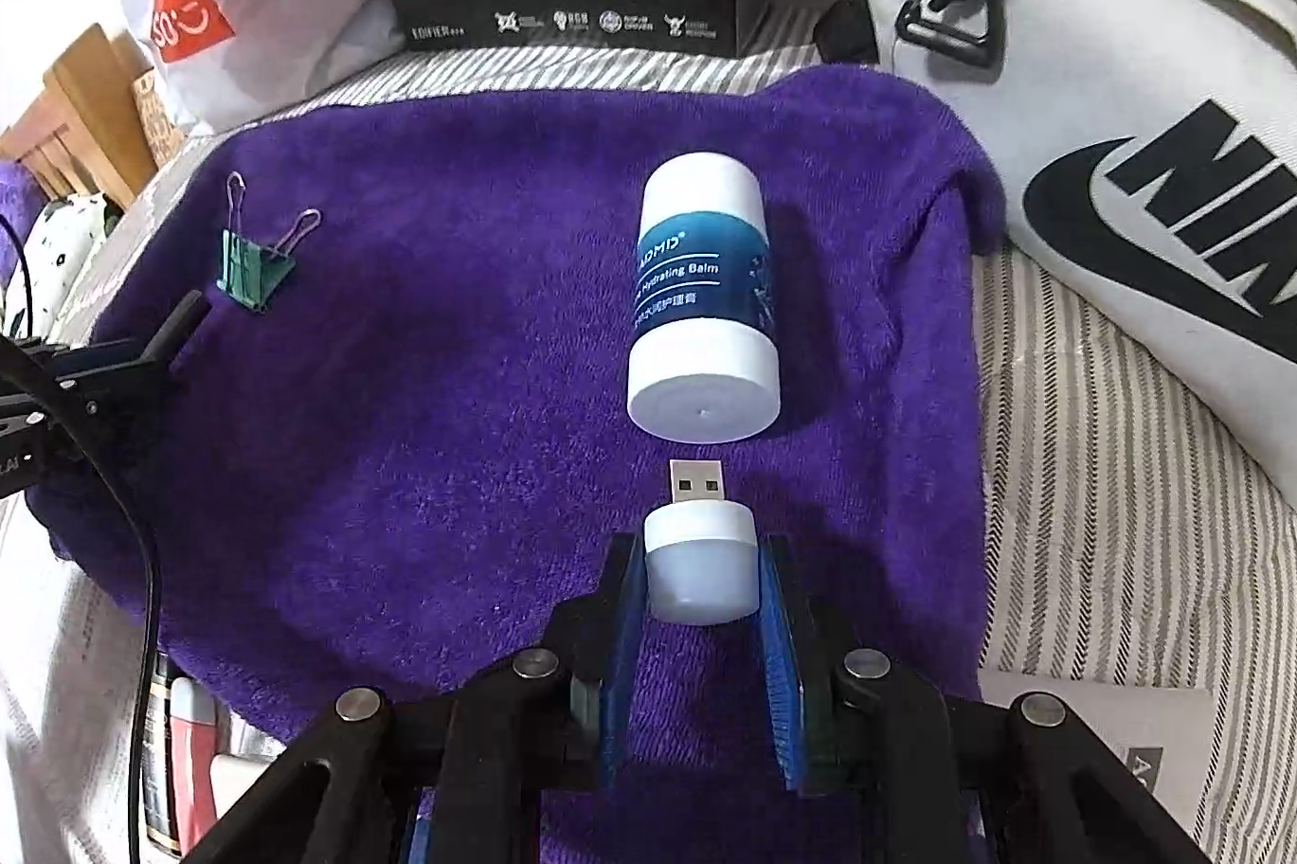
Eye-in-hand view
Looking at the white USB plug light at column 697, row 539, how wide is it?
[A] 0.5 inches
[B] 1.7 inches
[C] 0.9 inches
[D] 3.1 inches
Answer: C
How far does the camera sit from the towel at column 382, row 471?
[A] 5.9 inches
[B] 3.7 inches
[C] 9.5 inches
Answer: A
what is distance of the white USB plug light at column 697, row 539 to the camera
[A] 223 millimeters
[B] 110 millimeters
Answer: B
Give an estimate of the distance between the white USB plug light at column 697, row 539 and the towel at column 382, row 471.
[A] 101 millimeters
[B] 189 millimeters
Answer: A
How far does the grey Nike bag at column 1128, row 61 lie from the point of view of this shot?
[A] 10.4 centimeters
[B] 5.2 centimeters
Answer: A
